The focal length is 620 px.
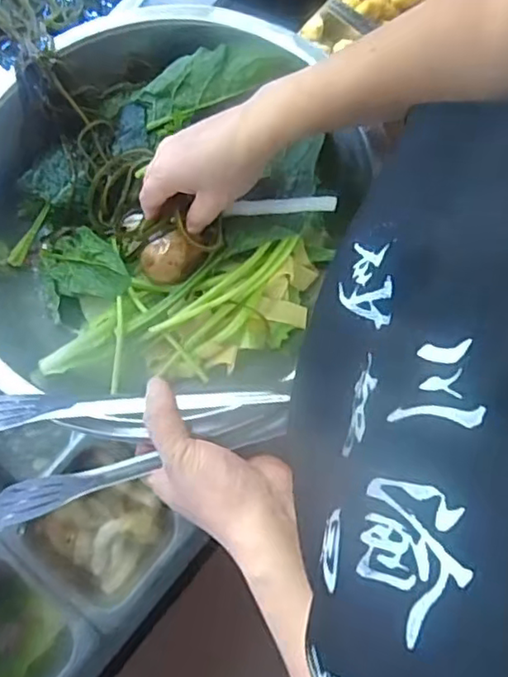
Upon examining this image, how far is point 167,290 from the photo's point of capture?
52.2 cm

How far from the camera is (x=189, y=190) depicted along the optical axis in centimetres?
45.5

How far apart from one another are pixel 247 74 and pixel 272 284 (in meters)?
0.179

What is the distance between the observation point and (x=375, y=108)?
0.410 metres

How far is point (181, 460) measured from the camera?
38.2 cm

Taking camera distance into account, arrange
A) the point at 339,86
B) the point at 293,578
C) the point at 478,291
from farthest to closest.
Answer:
the point at 339,86
the point at 293,578
the point at 478,291

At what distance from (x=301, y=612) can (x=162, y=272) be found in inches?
10.21

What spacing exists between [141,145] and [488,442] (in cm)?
41.9

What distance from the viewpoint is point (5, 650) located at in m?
0.811

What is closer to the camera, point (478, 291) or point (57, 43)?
point (478, 291)

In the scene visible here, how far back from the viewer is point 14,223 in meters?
0.572

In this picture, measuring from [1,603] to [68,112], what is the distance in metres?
0.645

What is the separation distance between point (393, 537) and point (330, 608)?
0.048 meters

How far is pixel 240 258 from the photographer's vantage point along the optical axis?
1.686 feet

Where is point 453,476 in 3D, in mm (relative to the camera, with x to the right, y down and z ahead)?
(62, 41, 213)

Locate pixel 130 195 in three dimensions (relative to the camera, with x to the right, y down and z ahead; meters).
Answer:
(-0.112, -0.130, 0.535)

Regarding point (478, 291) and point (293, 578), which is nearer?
point (478, 291)

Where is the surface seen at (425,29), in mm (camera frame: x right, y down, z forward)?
(111, -200, 381)

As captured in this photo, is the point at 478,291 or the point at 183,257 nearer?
the point at 478,291

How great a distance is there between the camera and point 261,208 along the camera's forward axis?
505 mm

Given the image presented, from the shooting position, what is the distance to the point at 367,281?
280mm

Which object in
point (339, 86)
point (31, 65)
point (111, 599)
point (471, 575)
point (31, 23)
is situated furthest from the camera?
point (111, 599)

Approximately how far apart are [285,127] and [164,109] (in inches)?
6.10
